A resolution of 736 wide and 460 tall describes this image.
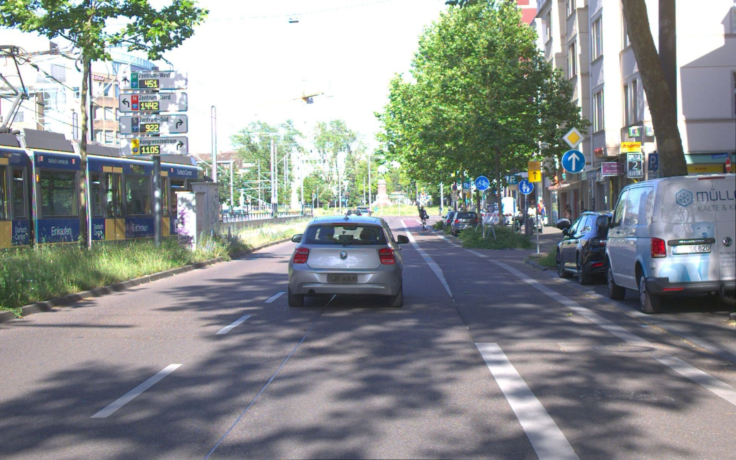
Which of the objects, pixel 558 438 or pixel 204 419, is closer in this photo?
pixel 558 438

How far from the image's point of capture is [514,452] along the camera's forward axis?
823 cm

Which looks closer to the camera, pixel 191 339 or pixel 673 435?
pixel 673 435

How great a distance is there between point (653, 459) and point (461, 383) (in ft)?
11.6

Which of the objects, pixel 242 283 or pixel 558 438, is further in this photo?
pixel 242 283

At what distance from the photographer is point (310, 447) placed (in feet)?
27.2

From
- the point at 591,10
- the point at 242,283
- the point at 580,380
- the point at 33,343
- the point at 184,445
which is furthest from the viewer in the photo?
the point at 591,10

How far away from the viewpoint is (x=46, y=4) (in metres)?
28.3

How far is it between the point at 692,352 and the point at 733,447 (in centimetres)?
580

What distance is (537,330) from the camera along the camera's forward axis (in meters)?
16.4

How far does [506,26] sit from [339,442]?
46599 mm

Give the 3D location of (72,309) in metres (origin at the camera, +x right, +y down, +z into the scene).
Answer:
(-4.27, 1.23, 19.16)

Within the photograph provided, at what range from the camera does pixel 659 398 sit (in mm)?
10657

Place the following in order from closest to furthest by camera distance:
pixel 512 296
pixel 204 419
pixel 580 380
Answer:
pixel 204 419
pixel 580 380
pixel 512 296

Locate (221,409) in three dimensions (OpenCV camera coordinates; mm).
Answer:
(-1085, 1376, 9878)

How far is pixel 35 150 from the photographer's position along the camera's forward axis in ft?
106

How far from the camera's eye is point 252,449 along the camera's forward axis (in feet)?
27.0

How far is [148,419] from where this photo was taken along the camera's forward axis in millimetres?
9461

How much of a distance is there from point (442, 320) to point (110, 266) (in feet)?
27.7

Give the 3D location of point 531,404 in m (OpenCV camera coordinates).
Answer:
(1.29, 1.38, 10.22)

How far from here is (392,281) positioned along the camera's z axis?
19079mm

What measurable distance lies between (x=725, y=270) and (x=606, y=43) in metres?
46.5

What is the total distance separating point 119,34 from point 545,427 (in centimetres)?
2082
